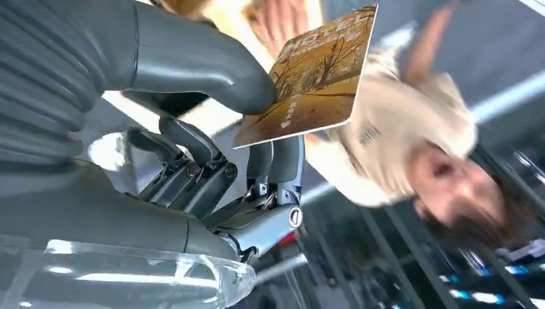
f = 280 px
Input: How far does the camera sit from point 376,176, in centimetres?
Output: It's about 77.9 cm away.
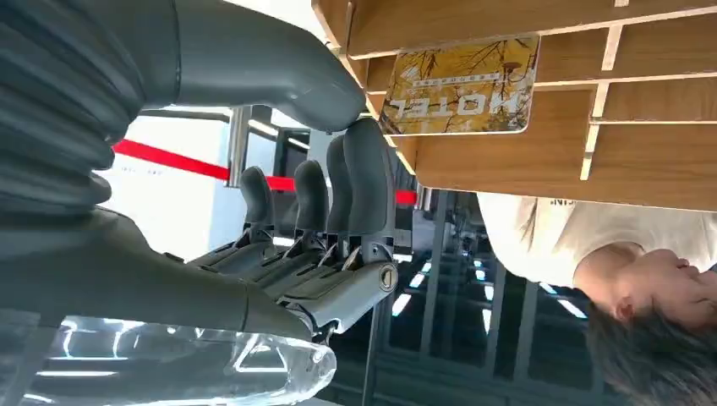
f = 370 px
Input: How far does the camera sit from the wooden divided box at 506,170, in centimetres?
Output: It's about 21.4 cm away.
